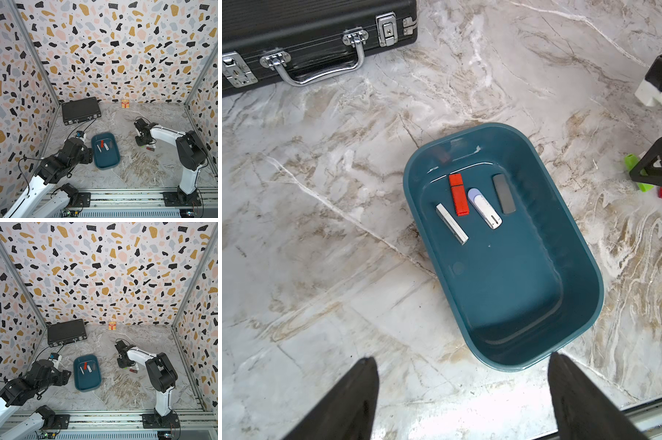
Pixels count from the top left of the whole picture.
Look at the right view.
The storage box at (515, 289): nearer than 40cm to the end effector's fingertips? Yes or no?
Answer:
Yes.
